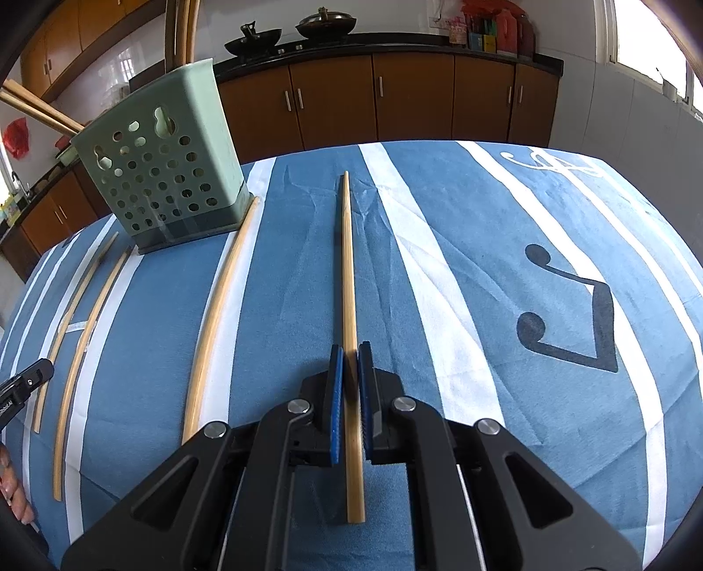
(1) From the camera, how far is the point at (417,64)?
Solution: 0.946 m.
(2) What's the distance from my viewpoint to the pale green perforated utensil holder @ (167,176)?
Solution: 0.165 m.
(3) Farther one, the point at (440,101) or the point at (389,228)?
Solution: The point at (440,101).
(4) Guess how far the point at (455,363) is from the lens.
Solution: 0.125 m.
